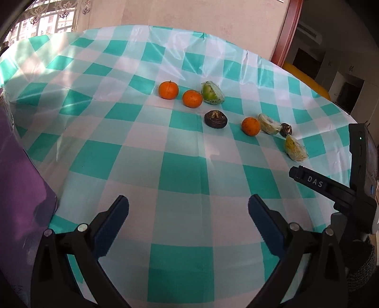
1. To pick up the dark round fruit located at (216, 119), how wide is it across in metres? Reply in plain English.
The width of the dark round fruit located at (216, 119) is 0.043 metres.
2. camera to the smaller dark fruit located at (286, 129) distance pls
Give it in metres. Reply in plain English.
The photo places the smaller dark fruit located at (286, 129) at a depth of 0.305 metres.
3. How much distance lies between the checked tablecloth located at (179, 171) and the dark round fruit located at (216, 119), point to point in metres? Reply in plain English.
The straight-line distance between the checked tablecloth located at (179, 171) and the dark round fruit located at (216, 119) is 0.124 metres.
